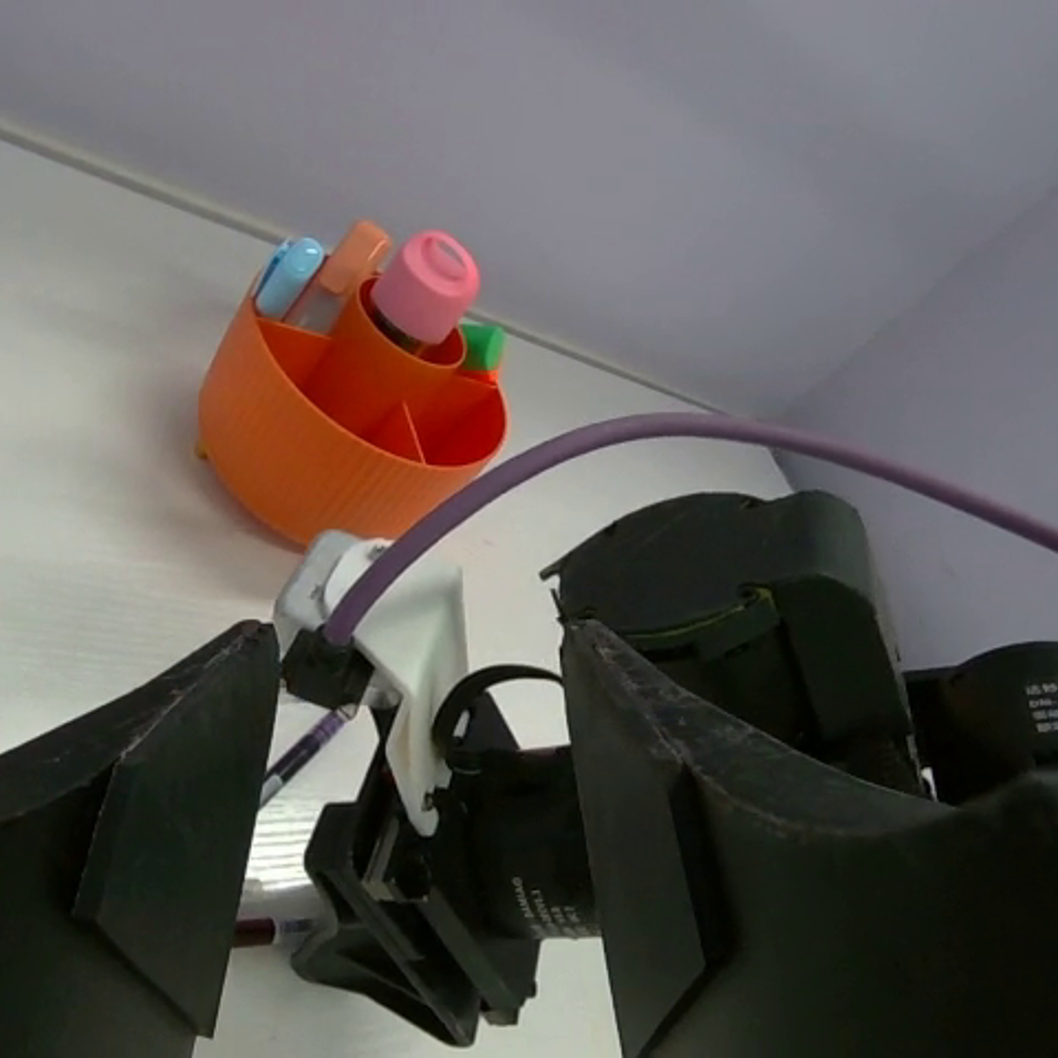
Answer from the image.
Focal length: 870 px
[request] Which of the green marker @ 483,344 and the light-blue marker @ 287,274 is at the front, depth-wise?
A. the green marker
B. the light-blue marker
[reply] B
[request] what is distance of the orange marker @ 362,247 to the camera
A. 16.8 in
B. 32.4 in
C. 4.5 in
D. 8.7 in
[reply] A
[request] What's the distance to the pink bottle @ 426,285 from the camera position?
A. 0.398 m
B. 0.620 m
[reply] A
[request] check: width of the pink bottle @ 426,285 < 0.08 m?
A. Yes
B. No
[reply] A
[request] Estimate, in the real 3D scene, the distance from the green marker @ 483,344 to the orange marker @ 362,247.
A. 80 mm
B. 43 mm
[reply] A
